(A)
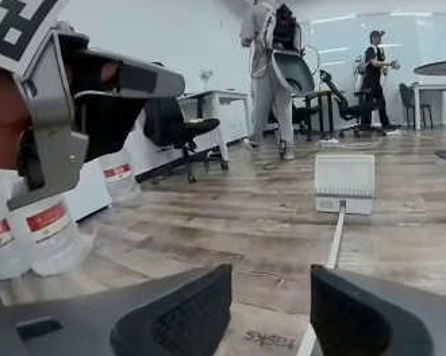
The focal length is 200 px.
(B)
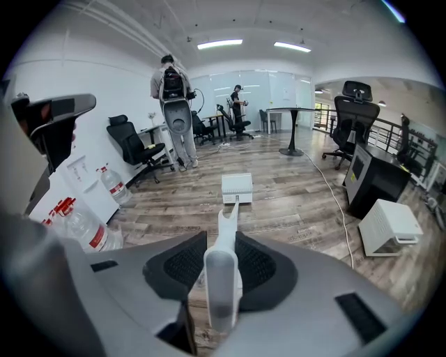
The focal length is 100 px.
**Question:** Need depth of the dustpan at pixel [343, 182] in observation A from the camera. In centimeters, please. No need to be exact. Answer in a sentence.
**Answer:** It's about 68 cm away.

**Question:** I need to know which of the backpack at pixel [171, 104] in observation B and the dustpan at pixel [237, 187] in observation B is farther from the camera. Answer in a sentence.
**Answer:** I'd go with the backpack.

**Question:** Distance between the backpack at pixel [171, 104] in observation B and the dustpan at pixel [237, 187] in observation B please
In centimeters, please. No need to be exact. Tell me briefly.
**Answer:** Somewhere around 122 cm.

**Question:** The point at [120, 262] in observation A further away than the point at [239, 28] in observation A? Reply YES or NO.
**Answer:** NO

